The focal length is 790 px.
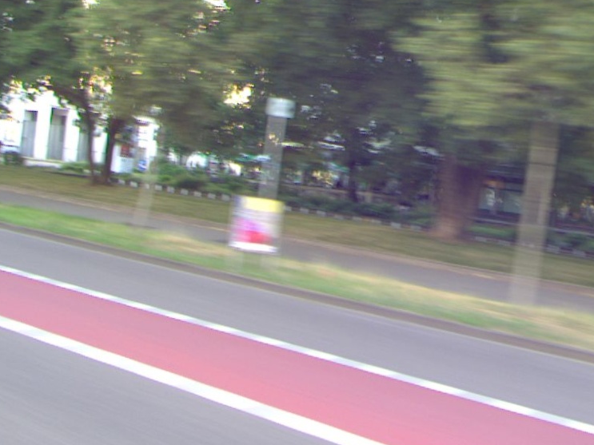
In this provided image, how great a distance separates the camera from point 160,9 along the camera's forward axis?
16.5 meters

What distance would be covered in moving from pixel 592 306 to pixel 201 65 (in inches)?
353

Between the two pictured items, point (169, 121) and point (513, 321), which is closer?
point (513, 321)

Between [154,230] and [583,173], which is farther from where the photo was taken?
[154,230]

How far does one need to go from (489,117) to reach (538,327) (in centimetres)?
292

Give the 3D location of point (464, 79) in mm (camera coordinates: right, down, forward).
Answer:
(2538, -2079, 11635)

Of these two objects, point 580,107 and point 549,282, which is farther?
point 549,282

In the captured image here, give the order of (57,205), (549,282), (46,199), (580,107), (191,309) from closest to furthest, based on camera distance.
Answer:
(191,309)
(580,107)
(549,282)
(57,205)
(46,199)

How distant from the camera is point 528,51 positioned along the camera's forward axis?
394 inches

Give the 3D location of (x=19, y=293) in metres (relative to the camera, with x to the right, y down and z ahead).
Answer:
(-3.12, 0.78, 9.65)

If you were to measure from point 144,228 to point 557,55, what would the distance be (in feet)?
38.2

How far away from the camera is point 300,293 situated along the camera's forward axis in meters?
12.1

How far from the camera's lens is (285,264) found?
15.5m

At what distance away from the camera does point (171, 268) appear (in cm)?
1407

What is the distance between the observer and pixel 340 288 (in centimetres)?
1273

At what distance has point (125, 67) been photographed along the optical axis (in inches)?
645

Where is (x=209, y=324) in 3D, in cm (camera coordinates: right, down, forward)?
(-91, 107, 882)

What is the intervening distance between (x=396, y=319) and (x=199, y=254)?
588 centimetres

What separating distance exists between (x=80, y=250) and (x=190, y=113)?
3464 mm

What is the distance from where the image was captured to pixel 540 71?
1048 cm

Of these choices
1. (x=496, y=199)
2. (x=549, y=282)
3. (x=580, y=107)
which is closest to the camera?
(x=580, y=107)

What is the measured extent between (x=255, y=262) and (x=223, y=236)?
5.53 m

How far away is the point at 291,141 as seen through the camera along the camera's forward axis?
2417cm
